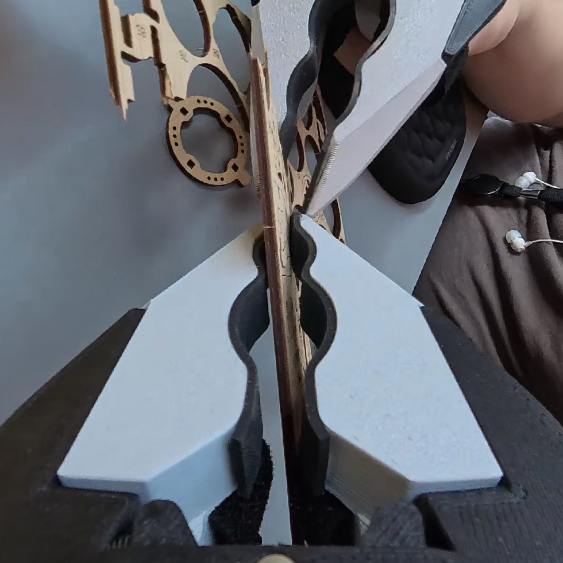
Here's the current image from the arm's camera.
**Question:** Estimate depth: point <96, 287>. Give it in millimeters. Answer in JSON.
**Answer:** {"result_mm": 172}

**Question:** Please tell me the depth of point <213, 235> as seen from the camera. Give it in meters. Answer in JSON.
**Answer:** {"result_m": 0.207}

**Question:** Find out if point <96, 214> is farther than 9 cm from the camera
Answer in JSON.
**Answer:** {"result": true}

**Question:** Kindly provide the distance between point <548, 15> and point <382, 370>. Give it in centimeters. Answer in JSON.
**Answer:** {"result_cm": 34.8}

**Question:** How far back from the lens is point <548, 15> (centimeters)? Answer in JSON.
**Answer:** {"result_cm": 31.1}

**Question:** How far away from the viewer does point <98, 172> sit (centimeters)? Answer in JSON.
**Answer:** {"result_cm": 17.6}

